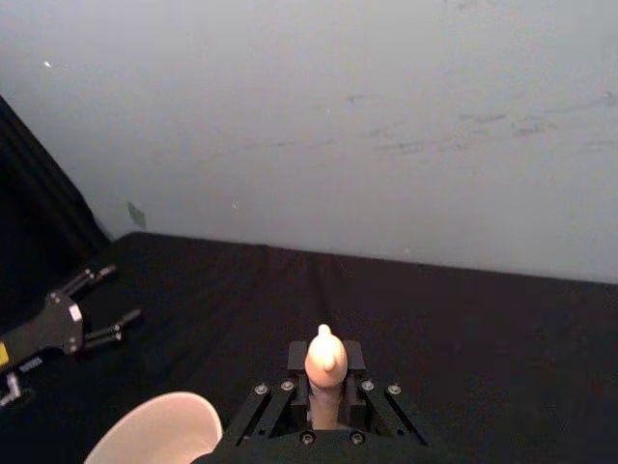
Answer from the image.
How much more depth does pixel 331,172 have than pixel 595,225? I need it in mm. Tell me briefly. 125 millimetres behind.
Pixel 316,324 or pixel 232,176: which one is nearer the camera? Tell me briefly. Pixel 316,324 is closest.
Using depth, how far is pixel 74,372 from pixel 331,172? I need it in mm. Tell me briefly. I get 454 millimetres.
